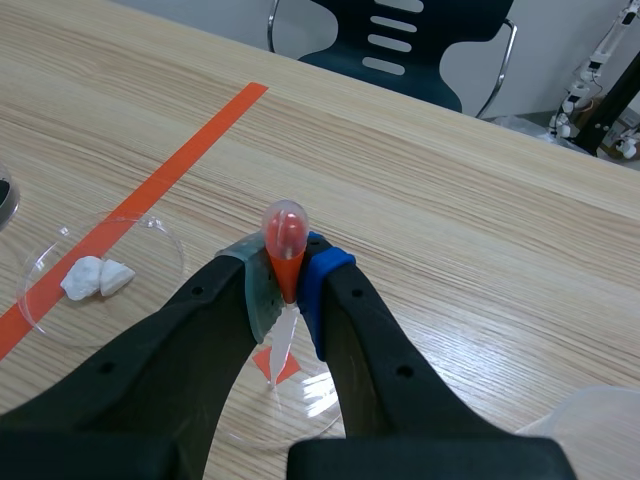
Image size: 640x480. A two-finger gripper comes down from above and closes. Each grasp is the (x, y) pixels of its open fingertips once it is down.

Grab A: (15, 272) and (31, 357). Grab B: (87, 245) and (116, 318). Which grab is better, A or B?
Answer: B

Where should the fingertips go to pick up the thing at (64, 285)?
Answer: [[86, 321], [113, 252]]

